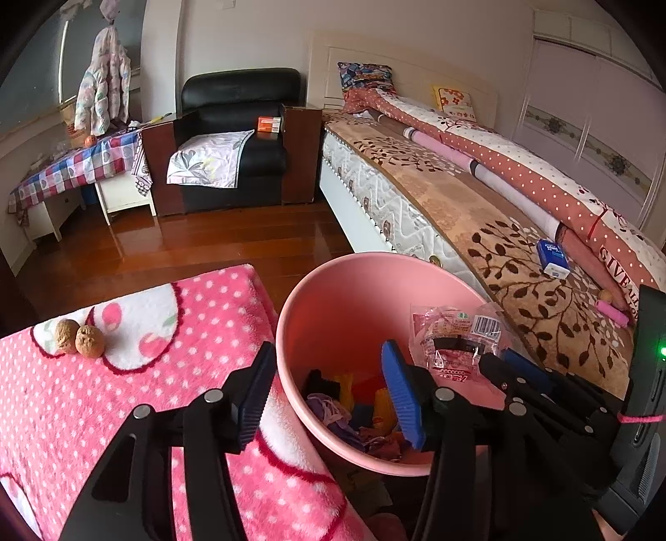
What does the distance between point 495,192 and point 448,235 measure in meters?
0.290

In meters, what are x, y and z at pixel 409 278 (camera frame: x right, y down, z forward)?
(0.091, -0.005, 0.289)

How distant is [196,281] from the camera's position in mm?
248

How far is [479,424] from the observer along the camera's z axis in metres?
0.063

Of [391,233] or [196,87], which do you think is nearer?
[391,233]

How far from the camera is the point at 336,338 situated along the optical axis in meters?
0.323

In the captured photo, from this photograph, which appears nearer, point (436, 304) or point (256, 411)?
point (256, 411)

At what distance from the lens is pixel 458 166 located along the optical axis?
2.290 ft

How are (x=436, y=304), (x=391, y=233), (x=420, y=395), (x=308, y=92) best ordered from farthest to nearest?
(x=308, y=92) → (x=391, y=233) → (x=436, y=304) → (x=420, y=395)

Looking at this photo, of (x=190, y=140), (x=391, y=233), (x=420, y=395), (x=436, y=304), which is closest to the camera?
(x=420, y=395)

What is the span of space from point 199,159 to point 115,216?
0.836 metres

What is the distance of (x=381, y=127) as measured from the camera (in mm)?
1049

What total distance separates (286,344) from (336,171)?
1040 millimetres

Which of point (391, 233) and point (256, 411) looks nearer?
point (256, 411)

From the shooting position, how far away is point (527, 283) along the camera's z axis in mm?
321

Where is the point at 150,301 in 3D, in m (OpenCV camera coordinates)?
(-0.193, 0.021, 0.224)

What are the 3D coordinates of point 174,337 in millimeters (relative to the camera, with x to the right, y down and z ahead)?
(-150, 53, 210)

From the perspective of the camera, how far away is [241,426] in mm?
67

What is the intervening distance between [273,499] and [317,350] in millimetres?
195

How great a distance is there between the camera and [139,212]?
1256 mm

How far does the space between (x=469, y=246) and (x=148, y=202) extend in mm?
1543

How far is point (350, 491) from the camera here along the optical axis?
11.08 inches

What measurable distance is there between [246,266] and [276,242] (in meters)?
0.916
